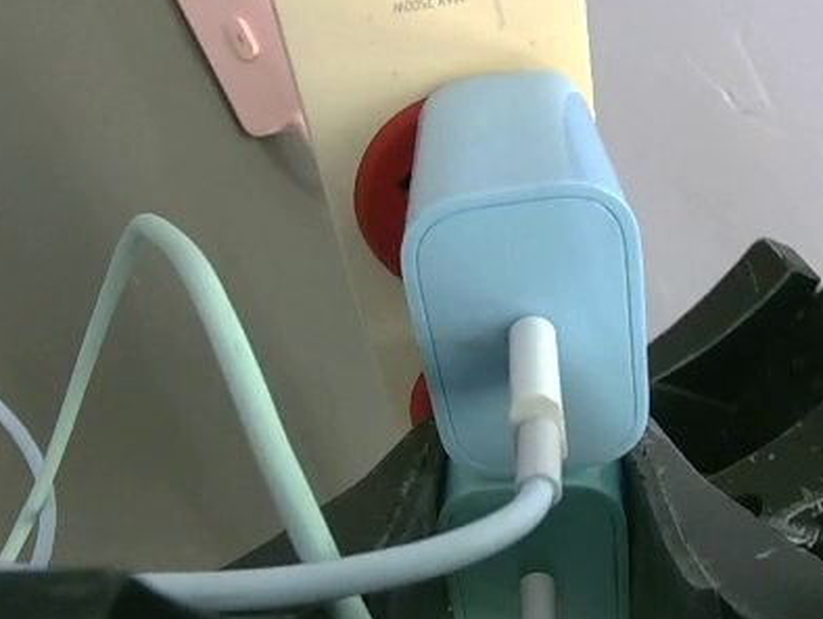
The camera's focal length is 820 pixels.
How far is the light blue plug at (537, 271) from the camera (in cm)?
9.7
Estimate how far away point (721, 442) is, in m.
0.22
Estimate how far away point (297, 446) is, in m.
0.34
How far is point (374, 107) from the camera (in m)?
0.13
